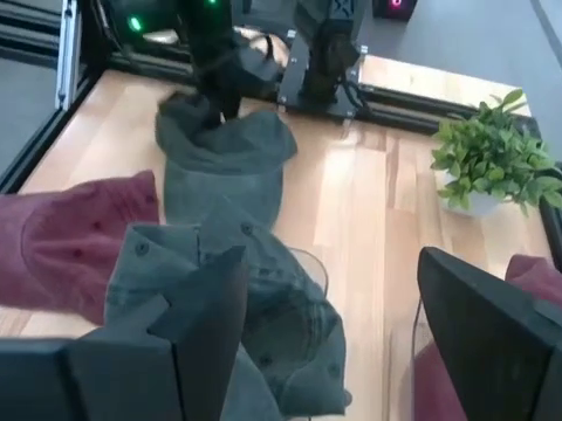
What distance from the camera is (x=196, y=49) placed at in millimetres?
464

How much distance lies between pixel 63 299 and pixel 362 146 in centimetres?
44.4

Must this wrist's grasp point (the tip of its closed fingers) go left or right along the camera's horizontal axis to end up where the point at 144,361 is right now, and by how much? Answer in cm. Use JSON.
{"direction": "left", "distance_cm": 3.6}

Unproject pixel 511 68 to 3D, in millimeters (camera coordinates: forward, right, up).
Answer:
(2309, 1449, 895)

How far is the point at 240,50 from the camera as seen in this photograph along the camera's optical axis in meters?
0.471

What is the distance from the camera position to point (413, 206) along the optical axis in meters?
0.536

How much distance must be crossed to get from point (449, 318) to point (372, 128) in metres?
0.570

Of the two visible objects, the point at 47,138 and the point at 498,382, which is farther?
the point at 47,138

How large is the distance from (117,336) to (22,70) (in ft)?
7.446

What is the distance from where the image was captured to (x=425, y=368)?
14.74 inches

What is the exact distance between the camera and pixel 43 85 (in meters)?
1.810

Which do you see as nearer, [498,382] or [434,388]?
[498,382]

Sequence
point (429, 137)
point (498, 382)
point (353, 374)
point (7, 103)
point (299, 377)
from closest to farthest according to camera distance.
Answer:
1. point (498, 382)
2. point (299, 377)
3. point (353, 374)
4. point (429, 137)
5. point (7, 103)

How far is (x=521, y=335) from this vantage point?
0.060 m

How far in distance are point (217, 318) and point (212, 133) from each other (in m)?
0.456

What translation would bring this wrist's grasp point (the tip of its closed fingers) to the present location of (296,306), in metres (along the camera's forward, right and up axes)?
(0.184, -0.003, -0.056)

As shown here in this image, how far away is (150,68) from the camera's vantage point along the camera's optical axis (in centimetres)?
63.0

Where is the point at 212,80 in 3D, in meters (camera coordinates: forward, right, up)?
(0.485, -0.086, 0.165)

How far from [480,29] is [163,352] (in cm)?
311.0

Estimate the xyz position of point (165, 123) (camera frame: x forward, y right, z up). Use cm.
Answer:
(50.5, -15.0, 11.4)

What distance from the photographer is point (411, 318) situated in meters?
0.441

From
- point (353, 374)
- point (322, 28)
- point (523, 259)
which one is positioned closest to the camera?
point (523, 259)

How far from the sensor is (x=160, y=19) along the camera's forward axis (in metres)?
0.422

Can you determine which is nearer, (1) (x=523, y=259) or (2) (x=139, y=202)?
(1) (x=523, y=259)

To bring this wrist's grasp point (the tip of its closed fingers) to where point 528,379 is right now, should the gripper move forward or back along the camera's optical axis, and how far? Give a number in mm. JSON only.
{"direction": "back", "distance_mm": 49}

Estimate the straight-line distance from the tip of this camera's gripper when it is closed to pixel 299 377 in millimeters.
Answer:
180

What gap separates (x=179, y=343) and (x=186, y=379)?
1.0 centimetres
